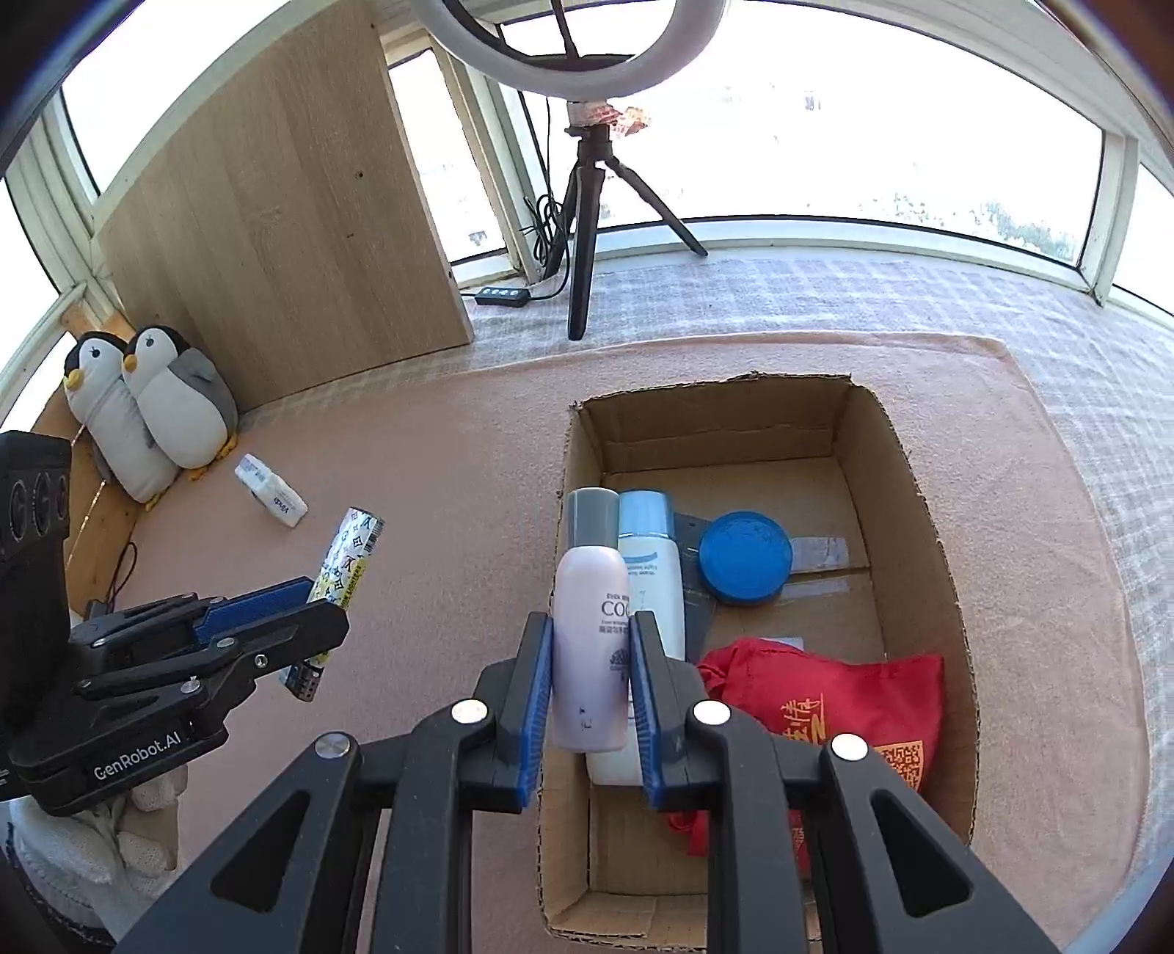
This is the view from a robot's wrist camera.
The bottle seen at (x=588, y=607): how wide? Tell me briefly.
Width-wise, the bottle seen at (x=588, y=607) comes in at 18 mm.
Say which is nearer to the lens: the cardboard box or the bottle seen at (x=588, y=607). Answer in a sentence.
Between the cardboard box and the bottle seen at (x=588, y=607), the lens is nearest to the bottle.
